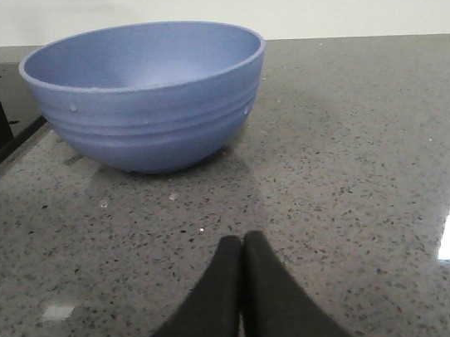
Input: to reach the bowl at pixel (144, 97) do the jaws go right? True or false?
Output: False.
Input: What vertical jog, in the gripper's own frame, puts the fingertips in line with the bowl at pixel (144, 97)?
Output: Up 0.027 m.
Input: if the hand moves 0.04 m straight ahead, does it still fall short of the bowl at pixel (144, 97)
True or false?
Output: True.
